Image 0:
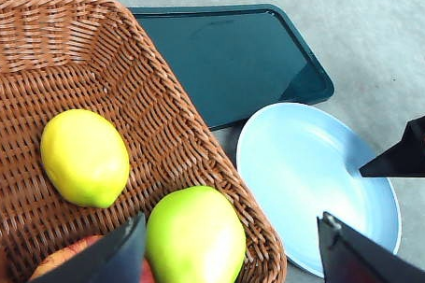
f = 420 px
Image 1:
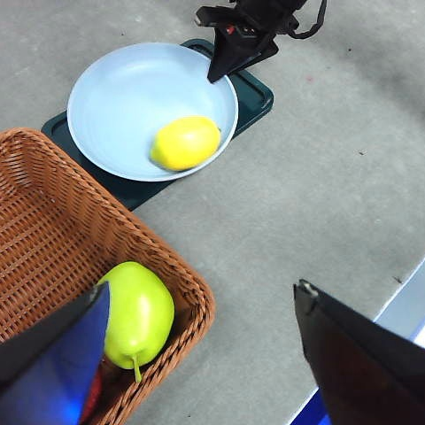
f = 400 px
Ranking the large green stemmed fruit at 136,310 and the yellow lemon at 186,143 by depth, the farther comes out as the yellow lemon.
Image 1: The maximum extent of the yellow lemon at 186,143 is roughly 0.083 m.
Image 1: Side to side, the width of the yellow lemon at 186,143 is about 0.054 m.
